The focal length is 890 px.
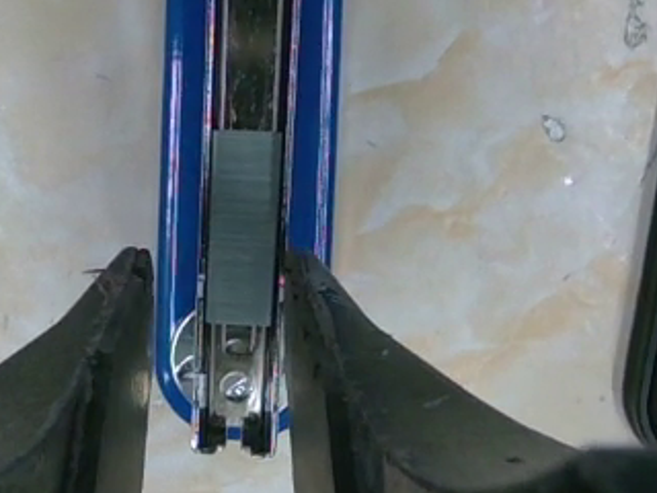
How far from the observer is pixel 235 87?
0.481 ft

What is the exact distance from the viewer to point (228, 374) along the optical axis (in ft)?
0.525

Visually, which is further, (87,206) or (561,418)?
(561,418)

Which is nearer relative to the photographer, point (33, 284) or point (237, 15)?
point (237, 15)

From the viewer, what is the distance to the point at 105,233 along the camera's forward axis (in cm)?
18.5

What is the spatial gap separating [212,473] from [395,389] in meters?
0.123

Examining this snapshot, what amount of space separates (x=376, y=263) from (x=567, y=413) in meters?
0.054

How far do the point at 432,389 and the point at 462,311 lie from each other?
104mm

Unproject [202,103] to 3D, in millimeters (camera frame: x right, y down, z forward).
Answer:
(-22, -24, 148)

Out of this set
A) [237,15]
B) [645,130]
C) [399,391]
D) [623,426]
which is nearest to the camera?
[399,391]

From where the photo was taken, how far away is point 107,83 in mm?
175

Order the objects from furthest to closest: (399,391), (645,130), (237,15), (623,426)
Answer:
(623,426)
(645,130)
(237,15)
(399,391)

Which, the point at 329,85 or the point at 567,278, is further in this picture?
the point at 567,278

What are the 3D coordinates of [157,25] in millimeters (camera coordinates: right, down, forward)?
(-34, -44, 172)

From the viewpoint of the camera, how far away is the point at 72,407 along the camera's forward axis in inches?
3.26

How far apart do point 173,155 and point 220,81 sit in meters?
0.017

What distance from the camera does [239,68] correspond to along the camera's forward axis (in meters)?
0.146

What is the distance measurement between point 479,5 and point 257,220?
65 millimetres

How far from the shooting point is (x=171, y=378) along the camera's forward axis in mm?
163

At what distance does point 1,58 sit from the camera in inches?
6.79

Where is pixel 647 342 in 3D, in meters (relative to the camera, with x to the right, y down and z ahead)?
(0.065, 0.019, 0.194)

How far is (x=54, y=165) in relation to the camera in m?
0.180

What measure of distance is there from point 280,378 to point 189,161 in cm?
4.2
